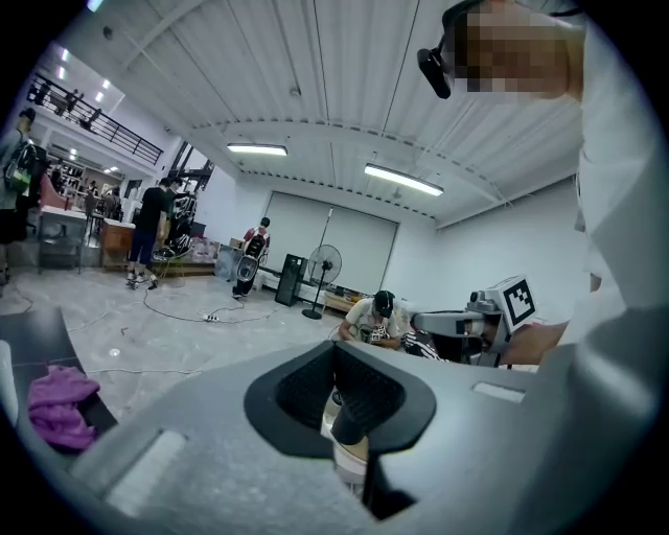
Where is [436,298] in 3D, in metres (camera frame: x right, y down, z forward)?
(2.337, 0.777, 3.134)

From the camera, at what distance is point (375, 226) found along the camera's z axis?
3.93 m

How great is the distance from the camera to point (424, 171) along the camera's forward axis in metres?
2.12

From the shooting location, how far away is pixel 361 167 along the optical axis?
261.8 centimetres

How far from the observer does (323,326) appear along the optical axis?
106.69 inches

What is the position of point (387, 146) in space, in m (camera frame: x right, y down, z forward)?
(0.730, -1.564, 1.756)

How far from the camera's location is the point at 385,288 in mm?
3814

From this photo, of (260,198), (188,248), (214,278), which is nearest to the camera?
(188,248)

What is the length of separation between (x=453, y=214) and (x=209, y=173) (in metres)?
7.50

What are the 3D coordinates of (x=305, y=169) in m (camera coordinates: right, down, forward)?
(-0.599, -2.116, 3.208)

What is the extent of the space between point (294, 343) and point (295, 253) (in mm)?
2597

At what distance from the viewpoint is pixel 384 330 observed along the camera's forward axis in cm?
144.4

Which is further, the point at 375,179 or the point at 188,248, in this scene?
the point at 375,179

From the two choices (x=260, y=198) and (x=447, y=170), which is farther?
(x=260, y=198)

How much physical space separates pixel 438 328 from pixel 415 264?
13.257 ft

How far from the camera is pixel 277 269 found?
410.5 cm

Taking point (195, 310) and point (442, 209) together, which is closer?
point (195, 310)

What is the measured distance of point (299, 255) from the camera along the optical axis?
4068 millimetres

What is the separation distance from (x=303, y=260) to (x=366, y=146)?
2339mm

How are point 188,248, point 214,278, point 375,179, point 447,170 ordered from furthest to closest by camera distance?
point 214,278, point 375,179, point 188,248, point 447,170

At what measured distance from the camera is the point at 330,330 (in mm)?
2613

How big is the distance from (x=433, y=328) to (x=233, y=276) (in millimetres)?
4126

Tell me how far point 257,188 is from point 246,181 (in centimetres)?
51.2
